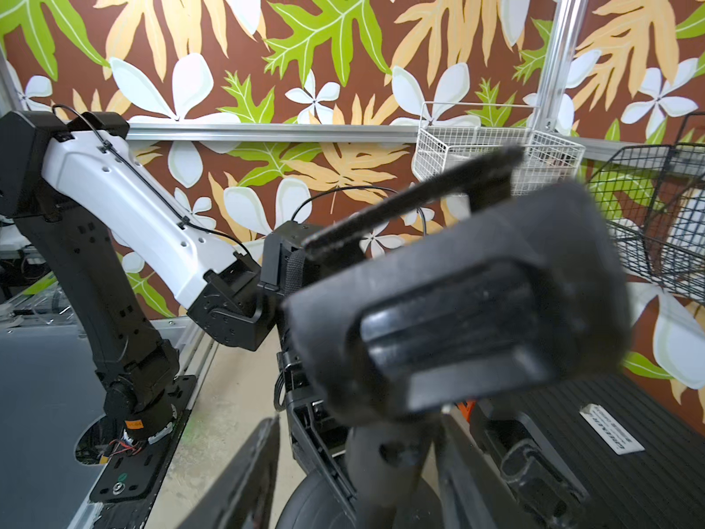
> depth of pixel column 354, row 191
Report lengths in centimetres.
It's about 67.1 cm away.
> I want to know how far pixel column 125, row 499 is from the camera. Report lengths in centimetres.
Pixel column 125, row 499 sits about 38.7 cm away.
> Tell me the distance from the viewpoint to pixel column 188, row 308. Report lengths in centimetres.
29.8 cm or so.
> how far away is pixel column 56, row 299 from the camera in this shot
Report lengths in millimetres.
The camera is 790 mm from pixel column 56, row 299.
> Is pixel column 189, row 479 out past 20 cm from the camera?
yes
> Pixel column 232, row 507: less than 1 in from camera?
no
